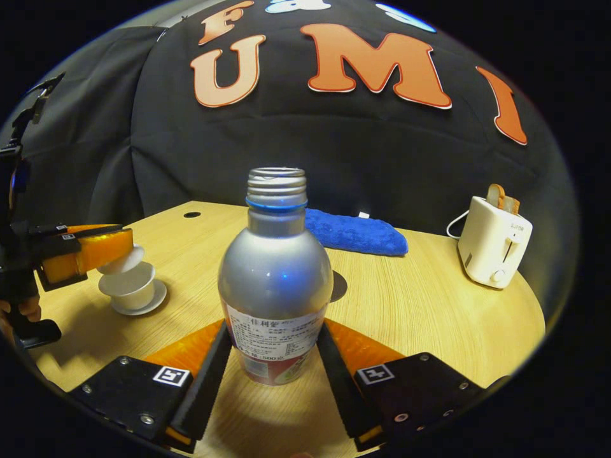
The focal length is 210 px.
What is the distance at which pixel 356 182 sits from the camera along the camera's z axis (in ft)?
1.690

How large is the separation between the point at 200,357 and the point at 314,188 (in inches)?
20.38

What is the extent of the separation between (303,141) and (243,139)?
18.0 centimetres

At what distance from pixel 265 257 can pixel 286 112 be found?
50.0cm

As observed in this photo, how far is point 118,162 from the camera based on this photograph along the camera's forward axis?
0.517m

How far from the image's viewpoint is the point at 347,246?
41.2cm

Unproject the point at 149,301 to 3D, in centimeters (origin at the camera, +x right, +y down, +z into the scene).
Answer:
(-20.7, 11.3, 19.9)

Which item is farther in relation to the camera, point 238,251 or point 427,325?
point 427,325

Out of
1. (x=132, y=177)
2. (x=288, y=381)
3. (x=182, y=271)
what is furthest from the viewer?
(x=132, y=177)

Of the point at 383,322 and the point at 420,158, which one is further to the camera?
the point at 420,158

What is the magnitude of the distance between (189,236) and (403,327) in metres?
0.491

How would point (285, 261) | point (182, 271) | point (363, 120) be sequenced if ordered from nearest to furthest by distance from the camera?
point (285, 261)
point (182, 271)
point (363, 120)

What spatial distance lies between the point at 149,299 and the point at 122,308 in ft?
0.166

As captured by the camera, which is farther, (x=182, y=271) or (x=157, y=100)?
(x=157, y=100)

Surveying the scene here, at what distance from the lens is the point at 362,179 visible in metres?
0.506

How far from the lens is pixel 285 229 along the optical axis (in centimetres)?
9.0

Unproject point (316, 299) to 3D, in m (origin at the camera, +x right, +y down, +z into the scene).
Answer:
(0.006, 0.039, 0.094)

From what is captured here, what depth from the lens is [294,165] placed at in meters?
0.525

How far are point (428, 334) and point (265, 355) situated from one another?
239 millimetres

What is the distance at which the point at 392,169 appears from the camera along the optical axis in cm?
46.9

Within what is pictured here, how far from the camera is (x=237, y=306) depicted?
0.089 meters

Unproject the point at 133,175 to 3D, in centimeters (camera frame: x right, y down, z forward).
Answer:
(-69.9, -26.5, 59.6)

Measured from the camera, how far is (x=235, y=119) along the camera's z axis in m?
0.495
